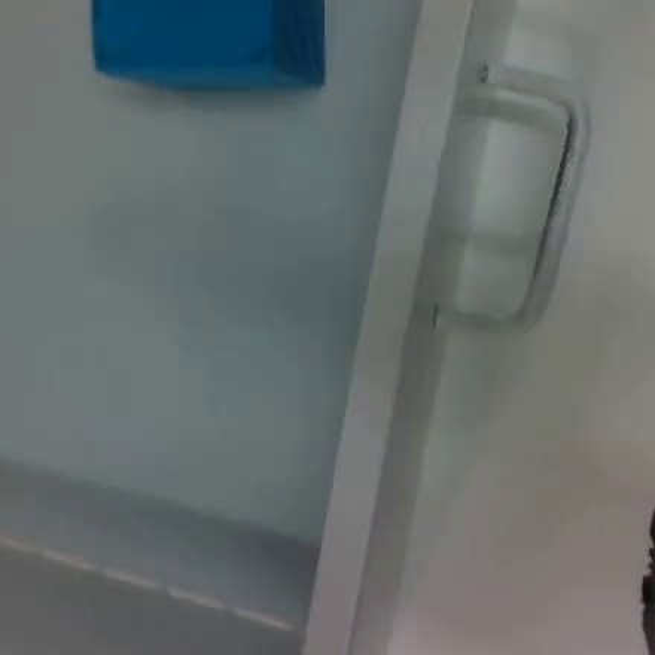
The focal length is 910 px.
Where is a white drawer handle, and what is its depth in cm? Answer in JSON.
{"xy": [561, 206], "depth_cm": 26.3}
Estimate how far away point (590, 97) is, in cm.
26.0
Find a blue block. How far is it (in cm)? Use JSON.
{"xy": [209, 12], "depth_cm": 24.2}
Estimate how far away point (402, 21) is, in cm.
28.0
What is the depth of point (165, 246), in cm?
31.8
